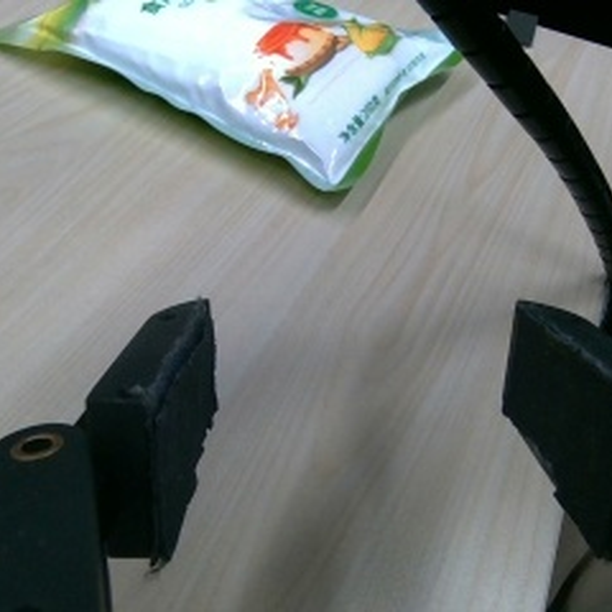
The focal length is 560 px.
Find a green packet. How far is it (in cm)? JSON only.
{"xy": [291, 70], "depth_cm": 25.4}
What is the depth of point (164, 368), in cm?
7.6
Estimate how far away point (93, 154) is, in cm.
24.4
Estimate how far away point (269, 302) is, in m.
0.20
